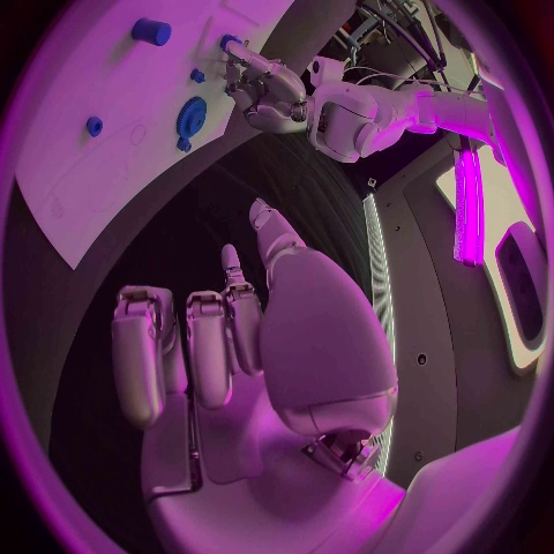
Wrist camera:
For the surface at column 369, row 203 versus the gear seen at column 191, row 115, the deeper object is the surface at column 369, row 203.
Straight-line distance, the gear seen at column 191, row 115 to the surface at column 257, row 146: 1.1 m.
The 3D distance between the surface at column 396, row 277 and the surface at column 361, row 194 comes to 2.0 m.
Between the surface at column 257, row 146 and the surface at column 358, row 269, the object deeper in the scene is the surface at column 358, row 269.
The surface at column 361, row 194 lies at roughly 2.7 m from the camera.
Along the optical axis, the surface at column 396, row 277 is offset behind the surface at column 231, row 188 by 0.7 m.
